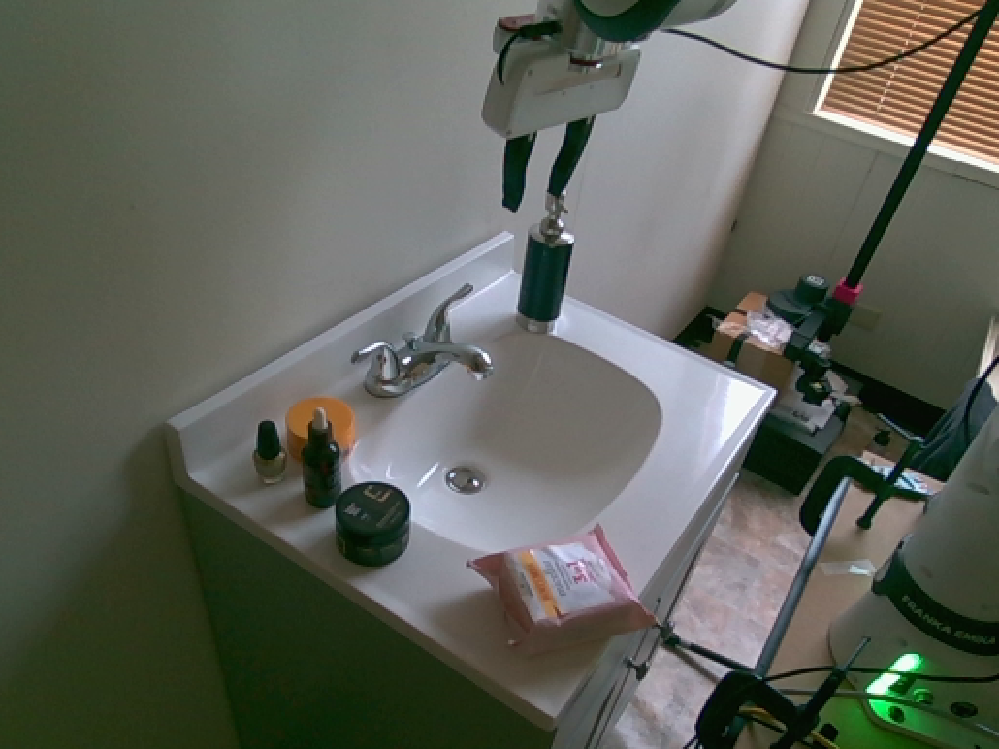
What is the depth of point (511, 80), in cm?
70.5
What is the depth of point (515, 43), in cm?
68.9
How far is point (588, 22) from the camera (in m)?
0.609
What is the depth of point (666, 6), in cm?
57.2
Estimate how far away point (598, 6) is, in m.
0.587
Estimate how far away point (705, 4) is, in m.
0.627
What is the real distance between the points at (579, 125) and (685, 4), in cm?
24.6
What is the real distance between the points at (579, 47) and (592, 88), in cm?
7.8
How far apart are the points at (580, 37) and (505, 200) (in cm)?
18.4
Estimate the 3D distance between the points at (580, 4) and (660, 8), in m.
0.065
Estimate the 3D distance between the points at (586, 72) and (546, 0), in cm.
8.4
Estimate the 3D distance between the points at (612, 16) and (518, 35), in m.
0.128
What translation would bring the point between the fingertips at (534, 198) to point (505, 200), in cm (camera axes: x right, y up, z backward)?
-3.3, -1.3, 3.2
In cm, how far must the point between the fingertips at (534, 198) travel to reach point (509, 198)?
5.0
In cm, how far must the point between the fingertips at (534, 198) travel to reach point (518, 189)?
5.7
